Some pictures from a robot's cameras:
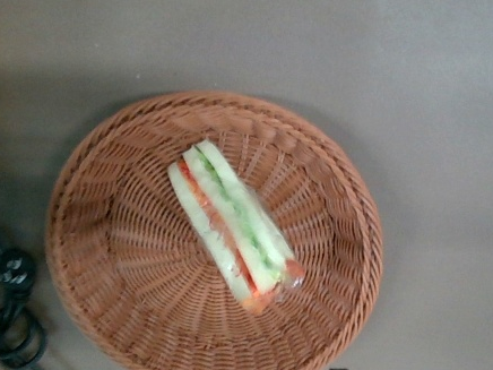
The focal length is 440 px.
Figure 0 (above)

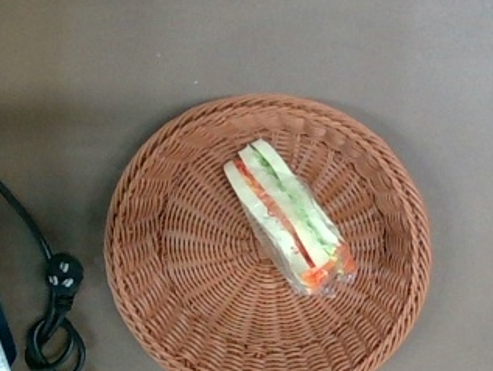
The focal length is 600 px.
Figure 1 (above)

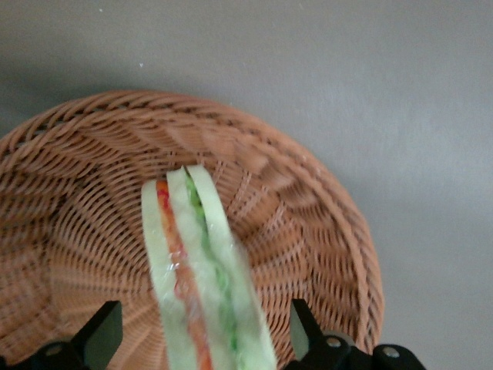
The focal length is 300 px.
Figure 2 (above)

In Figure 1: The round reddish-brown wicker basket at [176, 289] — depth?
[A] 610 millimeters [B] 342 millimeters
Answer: A
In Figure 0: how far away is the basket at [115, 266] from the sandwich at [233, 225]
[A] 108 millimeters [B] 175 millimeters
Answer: B
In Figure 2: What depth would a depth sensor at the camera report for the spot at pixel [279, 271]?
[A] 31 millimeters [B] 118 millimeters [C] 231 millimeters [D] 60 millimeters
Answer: C
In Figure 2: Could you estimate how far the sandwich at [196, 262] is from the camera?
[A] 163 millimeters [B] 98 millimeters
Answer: A
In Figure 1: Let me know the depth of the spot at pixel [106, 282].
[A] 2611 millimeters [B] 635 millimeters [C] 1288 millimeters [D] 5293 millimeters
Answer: B
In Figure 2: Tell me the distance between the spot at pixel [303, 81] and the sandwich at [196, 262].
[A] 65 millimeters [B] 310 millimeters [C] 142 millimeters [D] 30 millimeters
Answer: C
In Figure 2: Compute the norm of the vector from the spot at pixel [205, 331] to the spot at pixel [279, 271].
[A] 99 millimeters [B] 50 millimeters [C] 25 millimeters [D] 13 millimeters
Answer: A
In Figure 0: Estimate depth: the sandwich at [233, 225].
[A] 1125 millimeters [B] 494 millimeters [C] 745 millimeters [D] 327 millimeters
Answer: D
